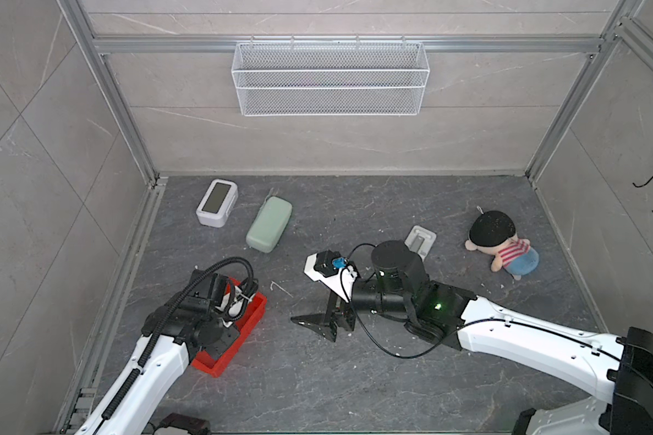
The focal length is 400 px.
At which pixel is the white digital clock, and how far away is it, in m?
(219, 199), 1.116 m
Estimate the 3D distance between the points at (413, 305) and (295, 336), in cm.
40.9
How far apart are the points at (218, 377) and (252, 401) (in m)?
0.090
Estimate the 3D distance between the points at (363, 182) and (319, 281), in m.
0.654
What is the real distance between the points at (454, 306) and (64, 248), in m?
0.800
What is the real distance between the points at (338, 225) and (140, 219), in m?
0.589
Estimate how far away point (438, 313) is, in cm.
56.9
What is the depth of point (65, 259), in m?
0.866
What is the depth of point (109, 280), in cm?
105.4
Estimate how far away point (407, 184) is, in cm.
121.2
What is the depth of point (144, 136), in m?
1.165
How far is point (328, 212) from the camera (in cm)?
114.4
